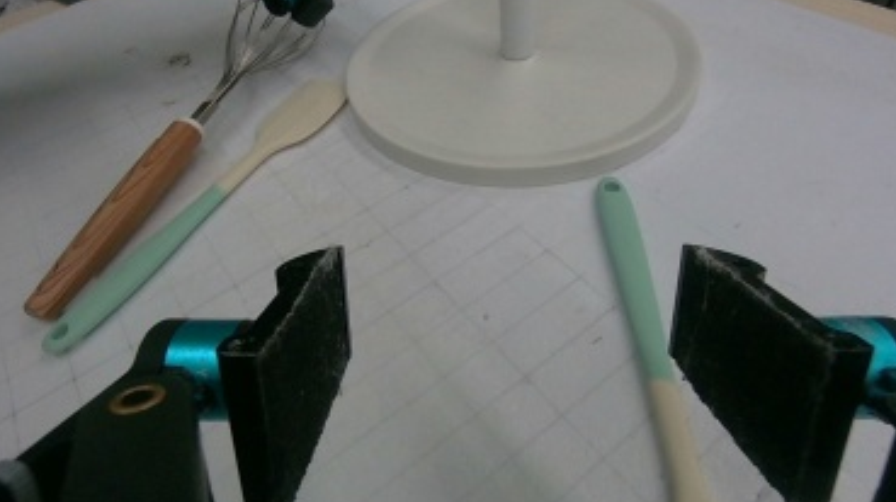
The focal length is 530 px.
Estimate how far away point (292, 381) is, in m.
0.077
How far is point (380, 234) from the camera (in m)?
0.246
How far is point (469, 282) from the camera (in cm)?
22.3
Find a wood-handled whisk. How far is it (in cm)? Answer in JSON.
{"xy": [268, 37], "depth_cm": 38.0}
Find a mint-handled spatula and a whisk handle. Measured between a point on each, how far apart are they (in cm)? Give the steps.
Mint-handled spatula: at (307, 110), depth ≈ 31.4 cm
Whisk handle: at (129, 204), depth ≈ 25.6 cm
Gap across the image ≈ 9.5 cm
Depth gap = 31.4 − 25.6 = 5.8 cm
Distance = √(gap across the image² + depth gap²) = √(9.5² + 5.8²) = 11.1 cm
